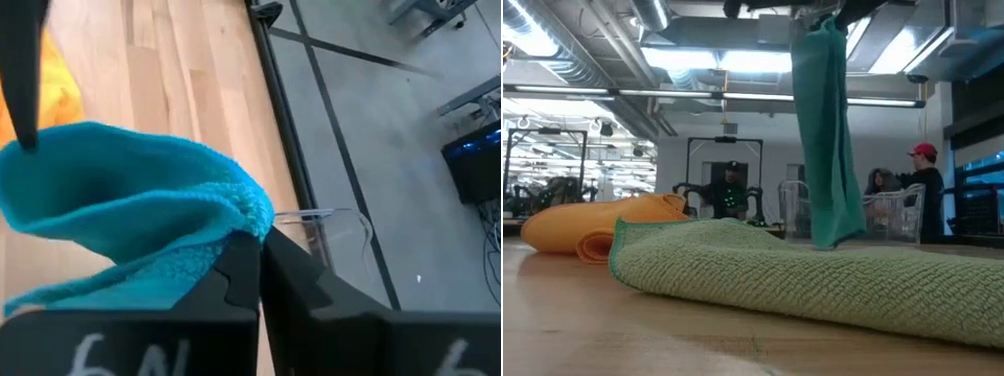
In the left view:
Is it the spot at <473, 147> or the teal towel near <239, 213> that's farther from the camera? The spot at <473, 147>
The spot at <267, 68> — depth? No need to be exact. About 0.6 m
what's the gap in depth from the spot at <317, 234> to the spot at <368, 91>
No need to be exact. About 2.0 m
